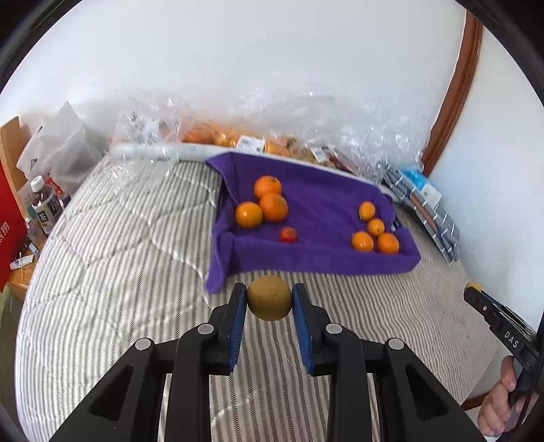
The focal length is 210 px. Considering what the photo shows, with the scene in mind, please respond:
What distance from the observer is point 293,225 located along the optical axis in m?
0.299

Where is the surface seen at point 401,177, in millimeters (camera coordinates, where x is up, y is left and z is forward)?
(141, -326, 425)

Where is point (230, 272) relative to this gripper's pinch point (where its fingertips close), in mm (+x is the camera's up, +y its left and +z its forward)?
(-6, 42, 94)

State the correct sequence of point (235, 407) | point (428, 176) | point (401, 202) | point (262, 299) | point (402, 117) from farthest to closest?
1. point (428, 176)
2. point (401, 202)
3. point (402, 117)
4. point (235, 407)
5. point (262, 299)

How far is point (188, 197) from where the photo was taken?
295 mm

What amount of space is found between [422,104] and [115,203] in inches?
33.86

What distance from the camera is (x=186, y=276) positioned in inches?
8.30

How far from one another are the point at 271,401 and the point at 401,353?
0.471ft

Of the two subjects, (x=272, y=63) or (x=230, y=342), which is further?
(x=272, y=63)

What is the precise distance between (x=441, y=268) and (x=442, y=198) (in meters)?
0.372

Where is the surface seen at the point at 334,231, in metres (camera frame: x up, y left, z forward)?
(0.006, -0.102, 0.314)

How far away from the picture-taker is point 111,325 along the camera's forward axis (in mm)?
147

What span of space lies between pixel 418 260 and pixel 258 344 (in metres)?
0.284

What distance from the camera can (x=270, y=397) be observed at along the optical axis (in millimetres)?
145

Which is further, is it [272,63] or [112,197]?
[272,63]

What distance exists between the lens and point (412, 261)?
28.0cm

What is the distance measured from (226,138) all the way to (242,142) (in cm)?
3.8

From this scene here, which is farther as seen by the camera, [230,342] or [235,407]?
[235,407]

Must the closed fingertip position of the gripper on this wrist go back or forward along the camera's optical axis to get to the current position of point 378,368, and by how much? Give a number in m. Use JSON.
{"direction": "back", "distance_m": 0.070}

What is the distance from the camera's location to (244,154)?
1.143 ft

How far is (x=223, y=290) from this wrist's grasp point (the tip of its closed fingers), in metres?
0.096

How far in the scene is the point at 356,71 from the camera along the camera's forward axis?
385 mm

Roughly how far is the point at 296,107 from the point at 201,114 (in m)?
0.225

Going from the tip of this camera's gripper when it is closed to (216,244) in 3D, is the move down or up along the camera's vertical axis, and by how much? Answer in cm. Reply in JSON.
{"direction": "up", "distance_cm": 2.6}

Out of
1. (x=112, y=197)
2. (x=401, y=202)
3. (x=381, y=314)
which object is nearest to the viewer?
(x=381, y=314)

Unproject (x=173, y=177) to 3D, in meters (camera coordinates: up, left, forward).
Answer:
(0.097, 0.161, 0.318)

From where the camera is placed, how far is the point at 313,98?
42.4 centimetres
